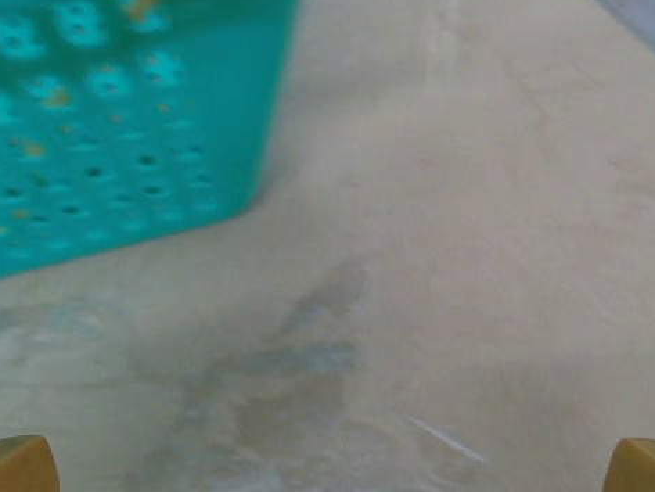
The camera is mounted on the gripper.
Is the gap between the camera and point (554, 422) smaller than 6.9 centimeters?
no

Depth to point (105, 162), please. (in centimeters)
12.6 centimeters

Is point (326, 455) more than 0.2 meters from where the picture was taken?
no

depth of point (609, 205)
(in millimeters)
182 millimeters

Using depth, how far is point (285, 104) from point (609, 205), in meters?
0.121 meters

